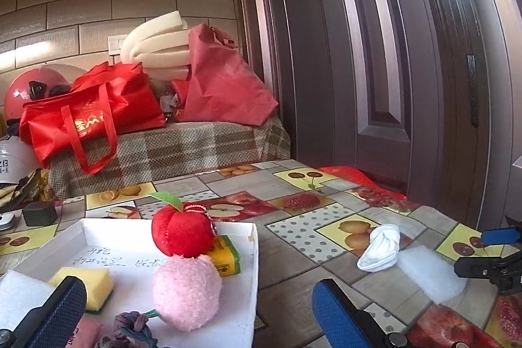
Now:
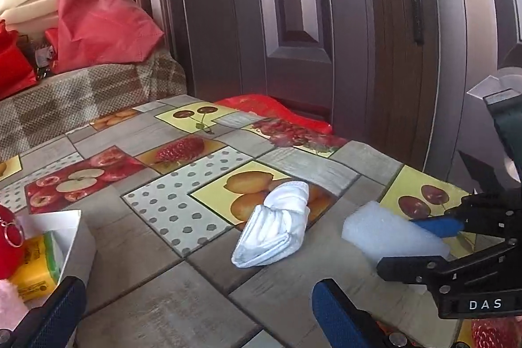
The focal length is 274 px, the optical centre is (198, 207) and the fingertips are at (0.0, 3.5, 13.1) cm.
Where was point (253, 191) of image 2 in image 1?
[358, 232]
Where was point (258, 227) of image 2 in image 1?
[377, 246]
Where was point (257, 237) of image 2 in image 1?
[376, 251]
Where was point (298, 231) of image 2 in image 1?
[395, 253]
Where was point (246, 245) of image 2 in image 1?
[369, 255]
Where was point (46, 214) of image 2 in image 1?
[220, 223]
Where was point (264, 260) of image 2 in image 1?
[376, 266]
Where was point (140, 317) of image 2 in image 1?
[297, 293]
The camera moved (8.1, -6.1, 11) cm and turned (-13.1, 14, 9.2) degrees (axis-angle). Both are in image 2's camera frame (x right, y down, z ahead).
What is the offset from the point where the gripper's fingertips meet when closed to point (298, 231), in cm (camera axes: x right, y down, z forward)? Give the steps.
In image 1: (395, 253)
Lens distortion: noticeable, but triangulation still works here
Corrected for the turn = (395, 253) rotated by (13.1, -14, -9.2) degrees = (307, 165)
Disparity in y = 165 - 231 = -66 px
Pixels from centre = 165 - 207 = -42 px
Depth = (focal length * move down - pixels from centre * move ahead) / disparity = (274 * (-6.1) - (-42) * 11) / (-66) = (-1671.4 - (-462)) / (-66) = -1209.4 / (-66) = 18.3 cm
Right of the camera ≈ 7.0 cm
Down from the camera ≈ 1.7 cm
Offset = (right, down, depth) - fingertips = (7.0, 1.7, 18.3) - (0.0, 3.5, 13.1) = (7.0, -1.8, 5.2) cm
If I closed now, would that point be between the fingertips? no
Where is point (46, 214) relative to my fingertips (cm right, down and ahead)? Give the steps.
In image 1: (220, 223)
Lens distortion: too large to triangulate
Estimated depth ≈ 21.1 cm
Right of the camera ≈ -13.2 cm
Down from the camera ≈ 0.7 cm
Offset = (right, down, depth) - fingertips = (-13.2, 0.7, 21.1) - (0.0, 3.5, 13.1) = (-13.2, -2.8, 8.0) cm
If I closed now, would that point be between the fingertips? no
